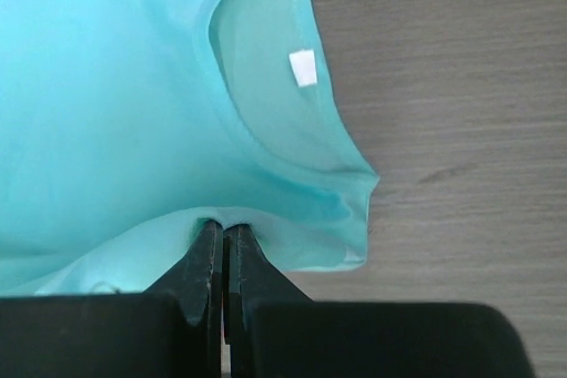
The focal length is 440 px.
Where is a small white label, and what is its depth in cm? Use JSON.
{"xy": [303, 62], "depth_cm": 30.4}
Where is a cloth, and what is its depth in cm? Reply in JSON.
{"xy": [95, 90], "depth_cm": 33.2}
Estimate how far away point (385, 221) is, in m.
0.31
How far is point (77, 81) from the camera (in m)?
0.33
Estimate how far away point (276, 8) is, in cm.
30.6
